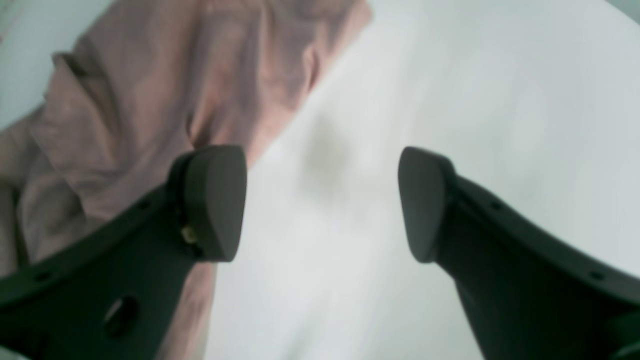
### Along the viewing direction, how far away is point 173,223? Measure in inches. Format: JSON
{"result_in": 2.9}

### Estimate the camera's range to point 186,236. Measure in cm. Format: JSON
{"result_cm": 7.8}

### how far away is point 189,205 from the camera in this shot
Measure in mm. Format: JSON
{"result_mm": 74}

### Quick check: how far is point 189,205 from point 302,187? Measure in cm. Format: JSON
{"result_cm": 13.7}

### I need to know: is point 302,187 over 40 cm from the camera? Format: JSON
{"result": false}

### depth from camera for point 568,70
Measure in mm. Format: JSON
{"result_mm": 213}

